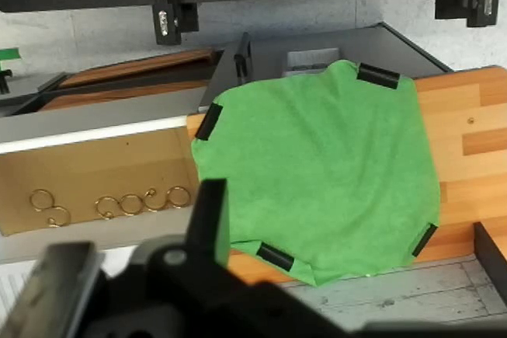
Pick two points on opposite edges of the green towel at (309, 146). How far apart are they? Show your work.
Real size ≈ 27.6 cm
Edge pixels: (292, 76), (342, 276)
Size in pixels = sqrt((342 - 292)^2 + (276 - 76)^2) = 206 px
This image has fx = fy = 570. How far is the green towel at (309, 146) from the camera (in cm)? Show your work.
Depth = focal length * real size / size in pixels = 570 * 27.6 / 206 = 76.4 cm
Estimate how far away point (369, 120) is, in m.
0.700
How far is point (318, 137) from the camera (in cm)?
70.4
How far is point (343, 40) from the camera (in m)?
1.111
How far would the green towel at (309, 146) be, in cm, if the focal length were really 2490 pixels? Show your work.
Depth = focal length * real size / size in pixels = 2490 * 27.6 / 206 = 333.6 cm
